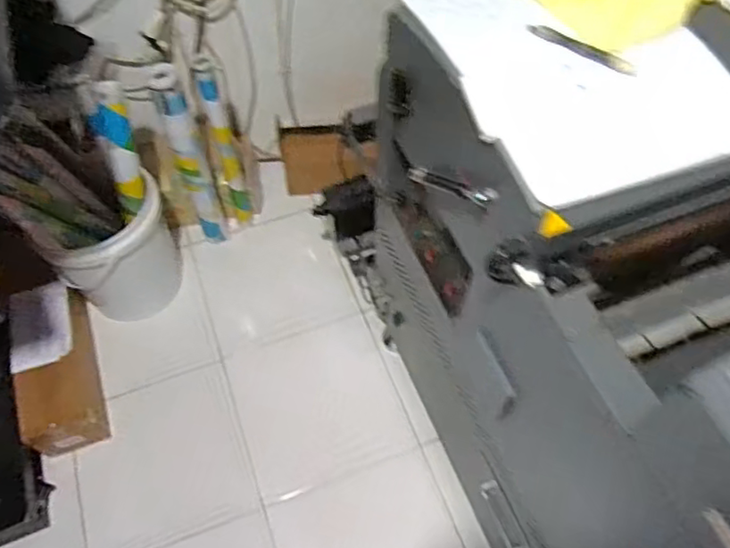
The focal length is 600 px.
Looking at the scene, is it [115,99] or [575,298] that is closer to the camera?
[575,298]

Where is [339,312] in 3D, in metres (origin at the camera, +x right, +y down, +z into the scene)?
(-0.077, 0.117, 1.820)

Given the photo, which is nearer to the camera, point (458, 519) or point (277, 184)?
point (458, 519)

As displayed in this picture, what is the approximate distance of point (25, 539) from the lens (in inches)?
53.74

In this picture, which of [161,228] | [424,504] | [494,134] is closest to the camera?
[494,134]

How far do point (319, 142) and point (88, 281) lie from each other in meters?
0.759

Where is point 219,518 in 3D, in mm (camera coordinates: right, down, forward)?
(-343, 579, 1425)

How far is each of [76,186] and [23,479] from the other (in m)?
0.707

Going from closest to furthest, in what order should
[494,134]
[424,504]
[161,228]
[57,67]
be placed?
[494,134] < [57,67] < [161,228] < [424,504]

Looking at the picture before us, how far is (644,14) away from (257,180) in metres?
1.330

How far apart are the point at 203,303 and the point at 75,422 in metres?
0.522

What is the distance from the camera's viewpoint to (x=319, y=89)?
1814 mm

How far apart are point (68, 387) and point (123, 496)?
0.974 ft

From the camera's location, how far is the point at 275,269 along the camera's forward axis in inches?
73.00

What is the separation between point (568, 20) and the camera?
2.461 feet

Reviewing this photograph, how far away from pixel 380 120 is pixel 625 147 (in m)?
0.445

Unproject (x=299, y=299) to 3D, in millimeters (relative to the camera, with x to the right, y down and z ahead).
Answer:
(-201, 78, 1845)

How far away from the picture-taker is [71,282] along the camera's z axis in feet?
4.809

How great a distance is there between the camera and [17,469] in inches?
50.63

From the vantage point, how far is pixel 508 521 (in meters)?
1.095

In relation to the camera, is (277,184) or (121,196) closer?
(121,196)

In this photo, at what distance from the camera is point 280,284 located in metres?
1.849

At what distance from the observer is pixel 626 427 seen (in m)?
0.607
